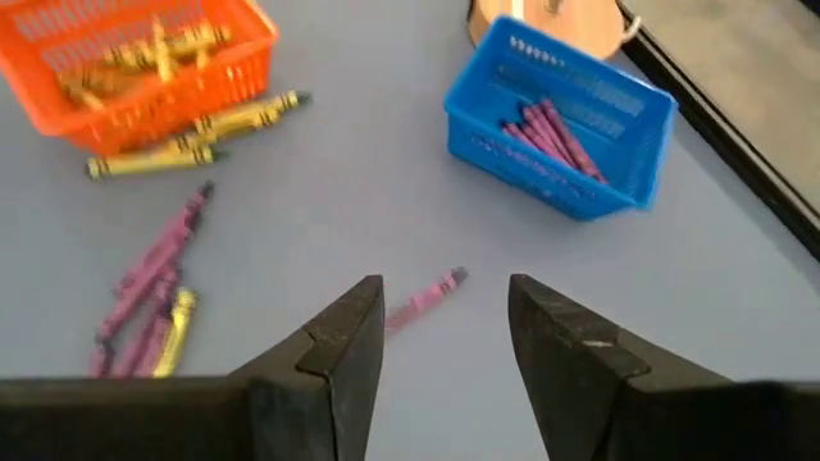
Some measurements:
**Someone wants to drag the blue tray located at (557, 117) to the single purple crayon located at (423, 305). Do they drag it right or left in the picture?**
left

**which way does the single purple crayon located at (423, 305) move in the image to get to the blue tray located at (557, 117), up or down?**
up

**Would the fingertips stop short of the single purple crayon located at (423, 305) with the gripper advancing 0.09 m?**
Yes

